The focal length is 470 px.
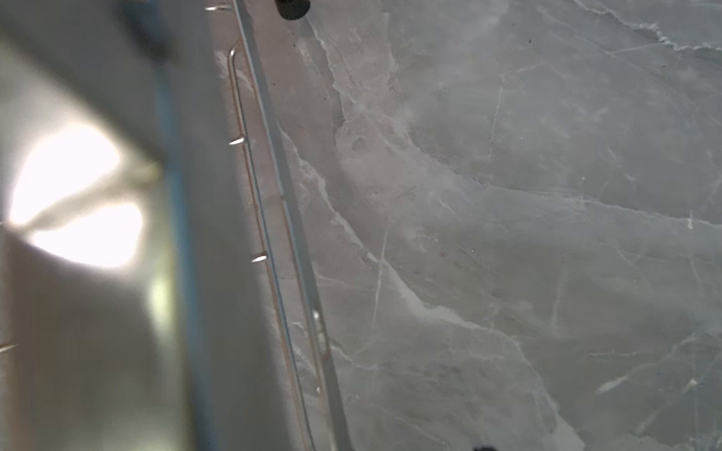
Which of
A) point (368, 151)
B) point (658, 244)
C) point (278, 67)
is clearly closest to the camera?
point (658, 244)

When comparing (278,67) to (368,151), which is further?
(278,67)

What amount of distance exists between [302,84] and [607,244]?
0.15 m

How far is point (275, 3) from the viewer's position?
0.23 m

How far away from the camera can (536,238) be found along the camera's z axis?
17.9 centimetres

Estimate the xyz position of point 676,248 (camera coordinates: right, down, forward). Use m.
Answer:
(0.122, 0.008, 0.167)

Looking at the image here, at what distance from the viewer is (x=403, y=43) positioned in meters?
0.22

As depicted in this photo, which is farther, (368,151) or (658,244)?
(368,151)

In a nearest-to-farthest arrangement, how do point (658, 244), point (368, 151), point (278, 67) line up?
point (658, 244)
point (368, 151)
point (278, 67)

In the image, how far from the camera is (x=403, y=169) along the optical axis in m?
0.20

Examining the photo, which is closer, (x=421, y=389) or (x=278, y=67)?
(x=421, y=389)

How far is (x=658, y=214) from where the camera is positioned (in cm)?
17.2

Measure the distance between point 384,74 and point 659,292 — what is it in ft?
0.47

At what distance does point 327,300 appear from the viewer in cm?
18.7

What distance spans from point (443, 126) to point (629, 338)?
4.26 inches

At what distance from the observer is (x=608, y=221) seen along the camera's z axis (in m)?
0.17

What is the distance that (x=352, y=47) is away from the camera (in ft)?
0.73

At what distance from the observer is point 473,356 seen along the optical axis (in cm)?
17.0

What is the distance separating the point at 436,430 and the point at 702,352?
0.10m

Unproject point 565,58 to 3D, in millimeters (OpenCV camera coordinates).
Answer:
(93, -71, 200)

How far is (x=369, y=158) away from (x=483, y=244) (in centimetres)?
6.0

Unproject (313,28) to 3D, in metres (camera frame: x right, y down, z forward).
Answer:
(-0.022, -0.089, 0.229)

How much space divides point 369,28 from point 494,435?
0.17 m
